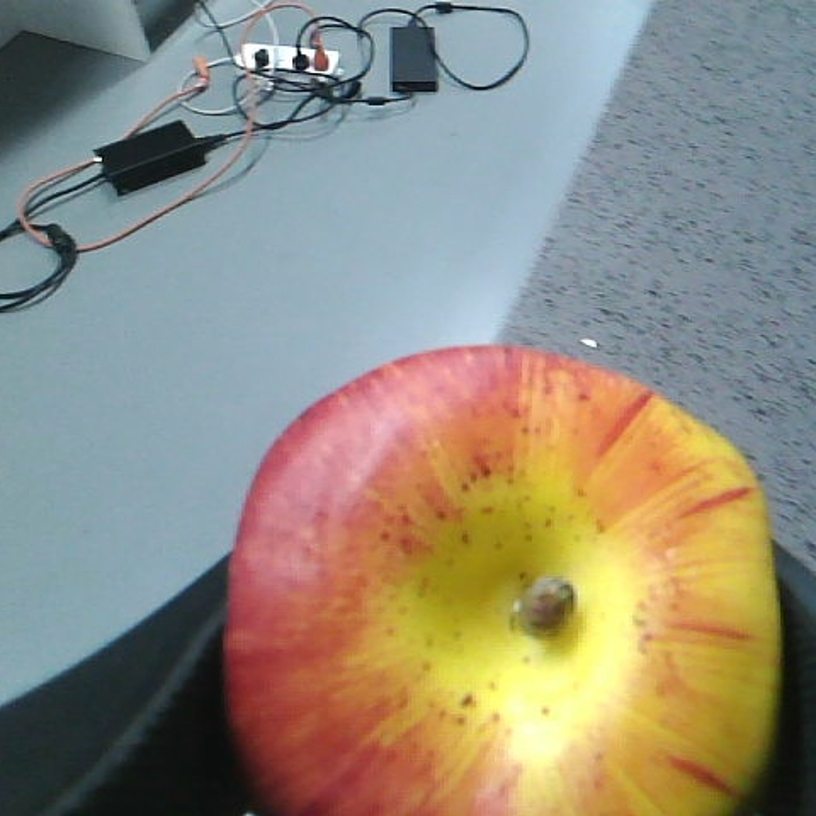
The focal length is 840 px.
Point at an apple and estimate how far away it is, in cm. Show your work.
Position in the image: (505, 604)
Edge pixels: (230, 580), (774, 580)
Size in the image = 774 - 230 = 544 px
Physical size ≈ 5.9 cm
Depth = focal length × physical size / size in the image = 840 × 5.9 / 544 = 9.1 cm
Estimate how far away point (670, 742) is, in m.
0.082
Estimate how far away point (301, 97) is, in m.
1.742
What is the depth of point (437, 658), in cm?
8.8
